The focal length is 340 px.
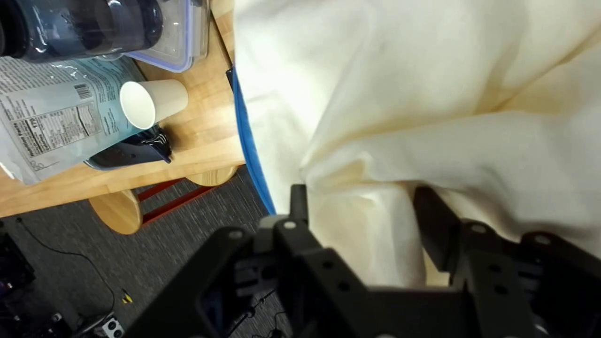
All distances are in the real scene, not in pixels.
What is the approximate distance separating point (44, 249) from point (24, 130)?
4.88 metres

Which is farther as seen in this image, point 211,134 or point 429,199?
point 211,134

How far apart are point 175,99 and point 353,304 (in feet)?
2.02

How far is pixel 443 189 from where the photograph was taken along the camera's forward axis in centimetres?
15.2

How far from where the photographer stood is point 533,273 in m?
0.11

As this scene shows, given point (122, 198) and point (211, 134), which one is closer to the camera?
point (211, 134)

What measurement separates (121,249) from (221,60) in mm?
3422

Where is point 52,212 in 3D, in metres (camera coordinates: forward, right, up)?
(3.865, -2.785, -0.490)

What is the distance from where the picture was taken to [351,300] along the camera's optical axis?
0.08m

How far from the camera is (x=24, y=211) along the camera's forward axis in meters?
1.23

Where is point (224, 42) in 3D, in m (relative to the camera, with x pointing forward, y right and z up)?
(0.570, -0.128, 0.209)

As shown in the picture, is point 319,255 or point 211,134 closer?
point 319,255

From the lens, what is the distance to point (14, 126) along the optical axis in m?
0.47

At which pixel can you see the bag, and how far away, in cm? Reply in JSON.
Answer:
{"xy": [422, 94], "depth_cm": 16.8}

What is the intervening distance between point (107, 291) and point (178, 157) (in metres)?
3.99

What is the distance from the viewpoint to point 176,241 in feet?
9.54

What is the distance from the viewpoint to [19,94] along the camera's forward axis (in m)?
0.48

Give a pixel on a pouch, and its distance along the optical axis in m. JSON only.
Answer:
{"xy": [56, 112], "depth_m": 0.517}

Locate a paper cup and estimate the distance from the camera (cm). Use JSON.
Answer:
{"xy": [155, 100], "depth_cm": 57.7}

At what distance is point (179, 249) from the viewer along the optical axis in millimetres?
2937
